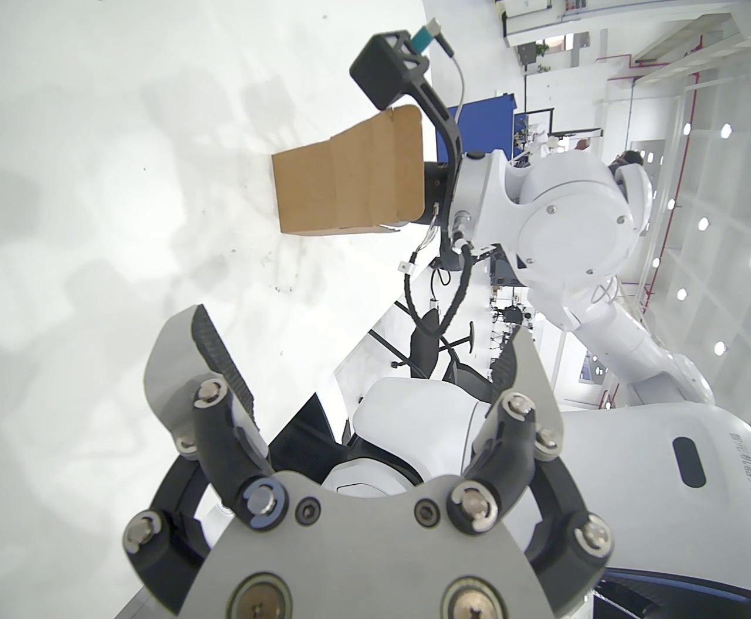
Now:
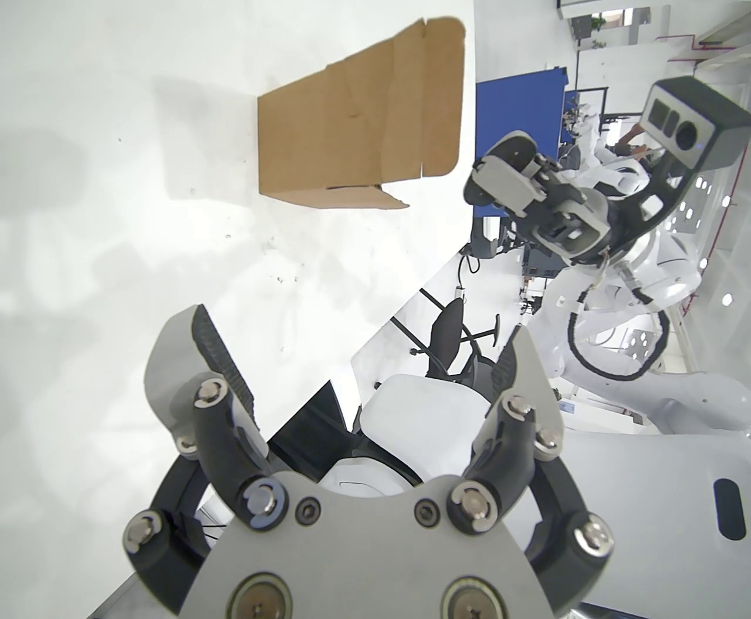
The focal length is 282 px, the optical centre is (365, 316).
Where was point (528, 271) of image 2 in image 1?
[496, 281]
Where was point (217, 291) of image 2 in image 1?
[219, 300]
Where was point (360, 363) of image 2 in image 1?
[344, 379]
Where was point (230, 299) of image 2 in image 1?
[235, 308]
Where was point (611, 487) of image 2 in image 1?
[585, 457]
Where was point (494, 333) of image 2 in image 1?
[469, 340]
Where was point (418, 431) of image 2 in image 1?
[409, 426]
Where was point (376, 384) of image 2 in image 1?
[360, 399]
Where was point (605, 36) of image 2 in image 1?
[549, 61]
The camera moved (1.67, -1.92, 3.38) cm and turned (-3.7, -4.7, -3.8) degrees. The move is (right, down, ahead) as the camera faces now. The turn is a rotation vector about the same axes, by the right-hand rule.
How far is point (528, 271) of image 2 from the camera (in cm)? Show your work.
Same point in image 1: (496, 281)
Lens distortion: small
With the camera's turn undone = (496, 281) rotated by (3.7, 4.7, 3.8) degrees = (530, 270)
Shift in x = 530 − 528 = 2 px, too small to triangulate
Estimated depth ≈ 521.5 cm
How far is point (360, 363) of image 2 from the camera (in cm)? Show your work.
Same point in image 1: (344, 379)
Lens distortion: small
With the camera's turn undone = (344, 379) rotated by (3.7, 4.7, 3.8) degrees = (364, 359)
Shift in x = 364 − 360 = 4 px, too small to triangulate
Estimated depth ≈ 168.9 cm
